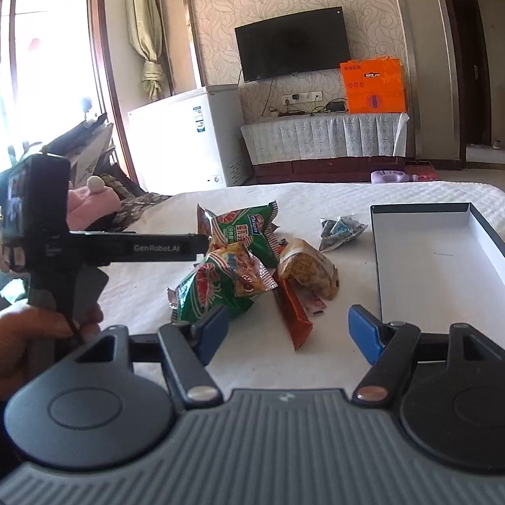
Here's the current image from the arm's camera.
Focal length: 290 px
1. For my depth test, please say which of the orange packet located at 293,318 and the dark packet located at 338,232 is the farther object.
The dark packet is further away.
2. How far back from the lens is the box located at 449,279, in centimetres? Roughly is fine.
About 31 centimetres.
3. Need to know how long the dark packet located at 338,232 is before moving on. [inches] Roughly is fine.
3 inches, roughly.
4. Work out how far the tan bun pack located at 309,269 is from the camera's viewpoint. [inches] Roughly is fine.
Around 13 inches.
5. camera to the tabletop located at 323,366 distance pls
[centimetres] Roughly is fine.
Looks like 25 centimetres.
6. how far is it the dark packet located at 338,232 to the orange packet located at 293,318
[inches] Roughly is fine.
I'd say 7 inches.
